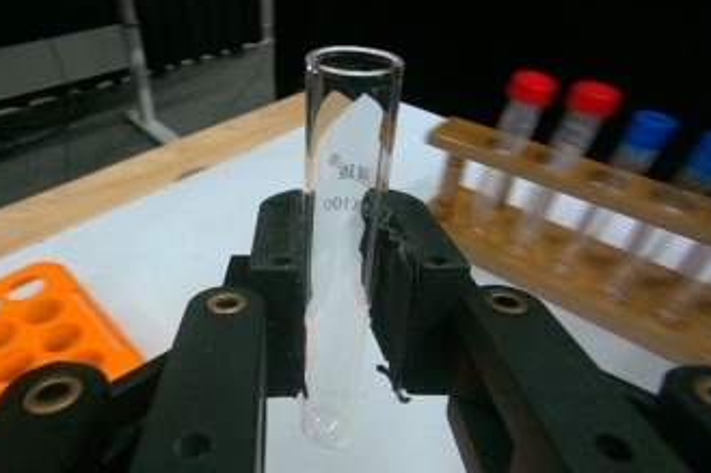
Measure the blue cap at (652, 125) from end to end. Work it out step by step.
Physical span ≈ 1.9 cm
Endpoints: (645, 149), (657, 112)
Span in the image = √((657 − 645)² + (149 − 112)²) = 39 px
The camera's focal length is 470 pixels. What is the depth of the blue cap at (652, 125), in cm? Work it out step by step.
Depth = focal length × physical span ÷ span in the image = 470 × 1.9 ÷ 39 = 22.9 cm
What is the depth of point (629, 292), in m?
0.289
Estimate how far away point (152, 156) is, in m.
0.486
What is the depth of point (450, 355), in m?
0.070
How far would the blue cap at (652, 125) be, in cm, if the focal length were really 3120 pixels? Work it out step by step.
Depth = focal length × physical span ÷ span in the image = 3120 × 1.9 ÷ 39 = 152.0 cm
